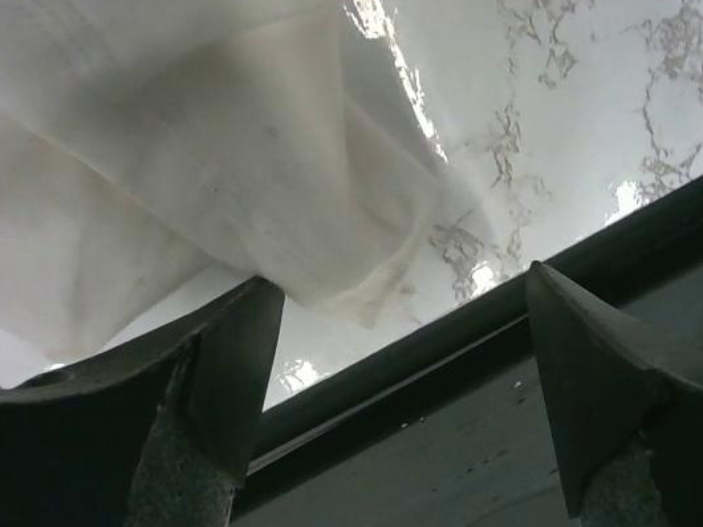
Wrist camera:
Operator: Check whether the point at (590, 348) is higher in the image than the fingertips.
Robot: No.
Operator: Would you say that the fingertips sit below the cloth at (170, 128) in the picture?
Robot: Yes.
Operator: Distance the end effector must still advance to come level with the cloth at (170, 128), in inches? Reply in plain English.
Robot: The axial distance from the jaws to the cloth at (170, 128) is 0.4 in.
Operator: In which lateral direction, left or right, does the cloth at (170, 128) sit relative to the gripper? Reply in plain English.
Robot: Relative to my fingers, the cloth at (170, 128) is on my left.
